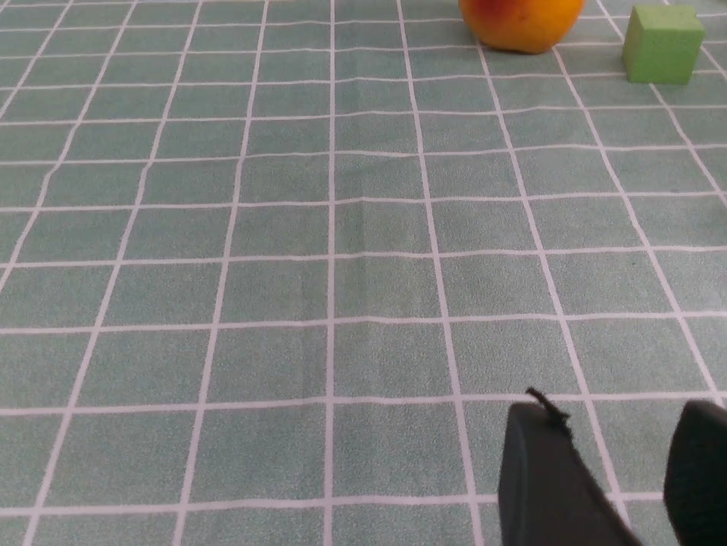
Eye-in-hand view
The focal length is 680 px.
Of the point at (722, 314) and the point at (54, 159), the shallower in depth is the point at (722, 314).
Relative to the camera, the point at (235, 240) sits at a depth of 320 mm.
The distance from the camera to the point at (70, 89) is 421 mm.
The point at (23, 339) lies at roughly 273 mm from the camera.
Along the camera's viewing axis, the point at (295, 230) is 326 mm out.
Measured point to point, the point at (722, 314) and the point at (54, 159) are 334 mm apart.
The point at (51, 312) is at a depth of 284 mm.
